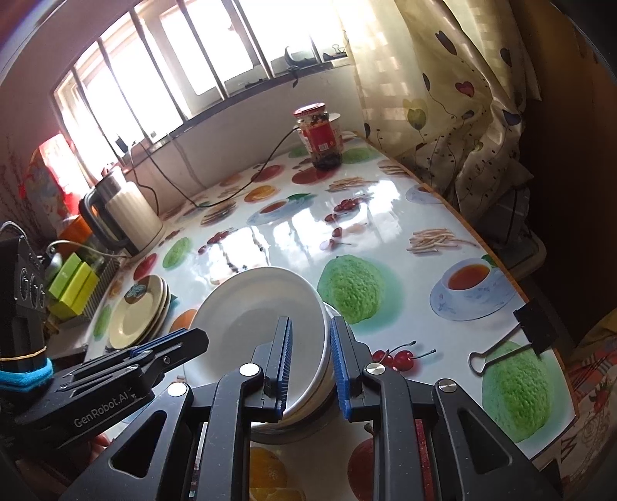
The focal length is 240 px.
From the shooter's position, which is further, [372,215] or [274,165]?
[274,165]

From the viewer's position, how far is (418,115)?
1.314 feet

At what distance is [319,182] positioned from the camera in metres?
0.437

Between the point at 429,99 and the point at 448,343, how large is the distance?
492mm

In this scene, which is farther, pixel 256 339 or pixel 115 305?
pixel 115 305

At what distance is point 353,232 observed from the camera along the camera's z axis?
0.305m

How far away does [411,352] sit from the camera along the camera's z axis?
17.9 centimetres

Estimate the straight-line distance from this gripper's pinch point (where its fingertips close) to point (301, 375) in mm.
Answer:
33

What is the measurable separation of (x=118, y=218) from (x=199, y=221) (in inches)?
8.88

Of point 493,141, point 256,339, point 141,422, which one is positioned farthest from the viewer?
point 493,141

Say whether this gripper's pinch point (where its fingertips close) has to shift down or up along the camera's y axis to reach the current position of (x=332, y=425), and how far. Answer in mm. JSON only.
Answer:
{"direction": "down", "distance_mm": 95}

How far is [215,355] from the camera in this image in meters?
0.161

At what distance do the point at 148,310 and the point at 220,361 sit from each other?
241 mm

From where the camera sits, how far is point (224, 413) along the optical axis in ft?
0.184

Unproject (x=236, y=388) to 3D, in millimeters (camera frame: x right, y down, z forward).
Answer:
(-24, 42, 68)

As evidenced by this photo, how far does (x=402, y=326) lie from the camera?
19.8cm

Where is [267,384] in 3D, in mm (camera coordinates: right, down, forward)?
(-14, 42, 74)

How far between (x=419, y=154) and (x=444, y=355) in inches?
18.91

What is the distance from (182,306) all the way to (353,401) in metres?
0.329

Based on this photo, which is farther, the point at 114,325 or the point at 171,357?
the point at 114,325

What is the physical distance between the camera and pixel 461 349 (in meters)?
0.160

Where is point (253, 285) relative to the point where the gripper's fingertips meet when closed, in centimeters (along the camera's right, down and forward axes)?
(-4.1, -1.9, 4.1)

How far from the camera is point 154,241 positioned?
53.1cm

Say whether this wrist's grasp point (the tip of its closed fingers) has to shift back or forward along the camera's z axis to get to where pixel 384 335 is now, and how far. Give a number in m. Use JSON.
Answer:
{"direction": "forward", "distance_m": 0.070}

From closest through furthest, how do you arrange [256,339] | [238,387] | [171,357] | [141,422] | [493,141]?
[141,422] < [238,387] < [171,357] < [256,339] < [493,141]

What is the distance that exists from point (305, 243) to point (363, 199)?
11.7cm

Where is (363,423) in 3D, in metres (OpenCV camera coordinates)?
(0.043, 0.127, 0.151)
